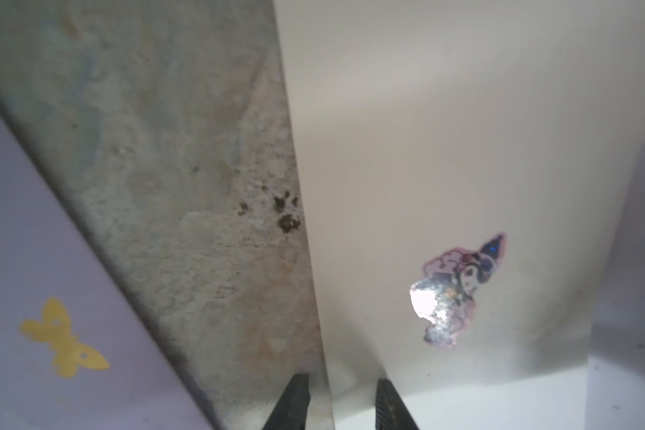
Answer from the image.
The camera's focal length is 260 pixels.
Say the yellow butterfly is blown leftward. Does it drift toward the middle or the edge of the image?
The edge
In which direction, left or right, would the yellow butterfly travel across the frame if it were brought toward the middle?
Right
